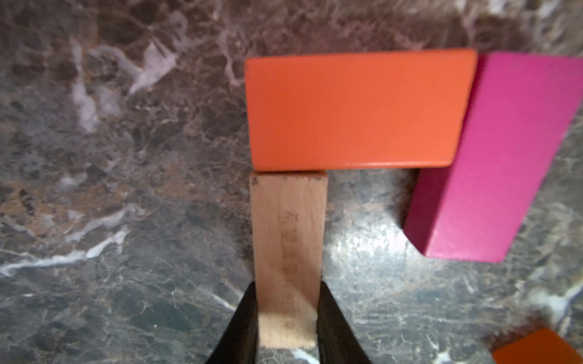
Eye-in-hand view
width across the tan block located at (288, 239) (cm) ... 2.4
